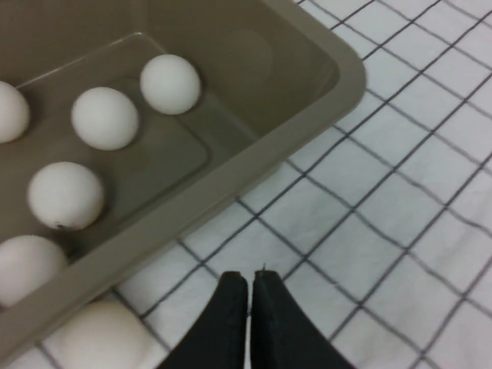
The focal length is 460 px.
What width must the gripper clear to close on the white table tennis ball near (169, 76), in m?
Best guess: 0.039 m.
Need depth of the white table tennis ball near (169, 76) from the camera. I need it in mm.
Maybe 305 mm.
